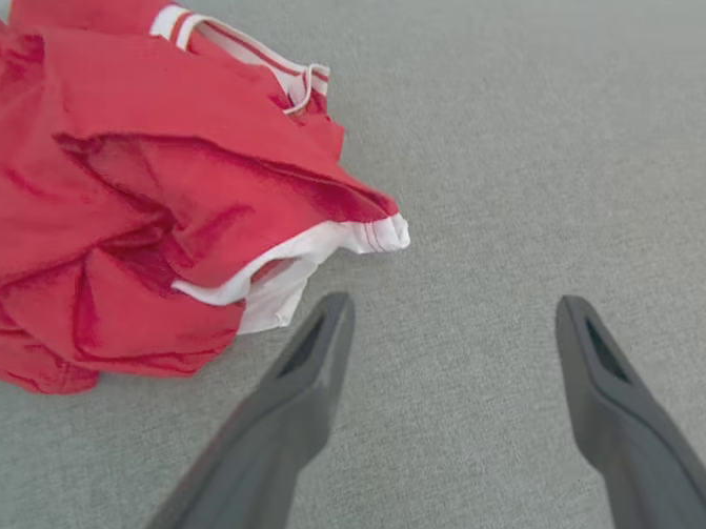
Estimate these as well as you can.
Q: the depth at the spot at (395, 474) in centimeters? Just the number.
A: 23.3
Q: Is the spot at (124, 202) in excess of 9 cm from the lens? Return a boolean.
A: true
Q: What distance is there between the spot at (47, 404) and the spot at (636, 308) in centimeters? Just the number.
A: 30.1
